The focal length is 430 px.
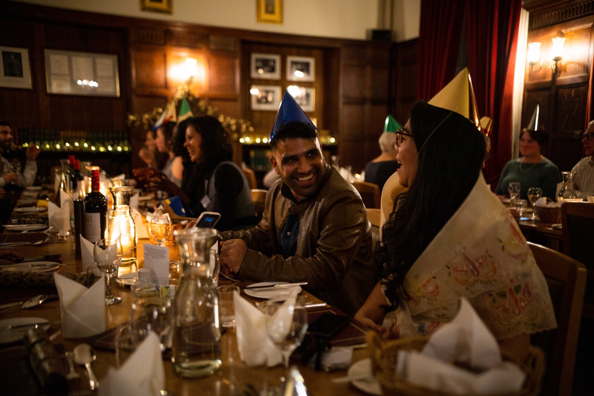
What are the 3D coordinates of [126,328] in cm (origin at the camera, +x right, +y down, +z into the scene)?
(-42, 32, 106)

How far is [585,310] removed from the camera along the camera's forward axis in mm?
2381

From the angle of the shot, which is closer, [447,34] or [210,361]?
[210,361]

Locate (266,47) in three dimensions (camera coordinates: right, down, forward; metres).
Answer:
(-0.54, -2.65, 7.62)

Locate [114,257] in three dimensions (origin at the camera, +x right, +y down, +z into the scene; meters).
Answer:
(-0.55, 0.18, 1.32)

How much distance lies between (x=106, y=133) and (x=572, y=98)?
631 centimetres

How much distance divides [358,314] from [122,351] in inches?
31.5

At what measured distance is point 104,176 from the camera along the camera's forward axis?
158 inches

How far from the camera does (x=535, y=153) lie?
4.45 meters

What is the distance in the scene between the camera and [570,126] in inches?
202

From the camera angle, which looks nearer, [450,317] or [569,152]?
[450,317]

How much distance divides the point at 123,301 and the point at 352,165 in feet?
22.7

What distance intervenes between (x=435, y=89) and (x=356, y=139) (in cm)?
165

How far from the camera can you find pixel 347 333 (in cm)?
104

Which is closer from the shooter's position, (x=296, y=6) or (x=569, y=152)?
(x=569, y=152)

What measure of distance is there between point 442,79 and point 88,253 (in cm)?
648

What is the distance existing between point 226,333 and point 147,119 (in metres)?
6.10

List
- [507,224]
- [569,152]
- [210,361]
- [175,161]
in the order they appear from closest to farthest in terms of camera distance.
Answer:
[210,361] < [507,224] < [175,161] < [569,152]

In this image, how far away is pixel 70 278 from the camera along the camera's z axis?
1.38 metres

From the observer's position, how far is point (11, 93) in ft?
20.5

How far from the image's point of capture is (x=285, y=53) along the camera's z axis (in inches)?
305

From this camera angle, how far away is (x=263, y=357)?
2.91 feet

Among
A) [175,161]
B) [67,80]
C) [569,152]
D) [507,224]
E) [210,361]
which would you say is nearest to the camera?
[210,361]
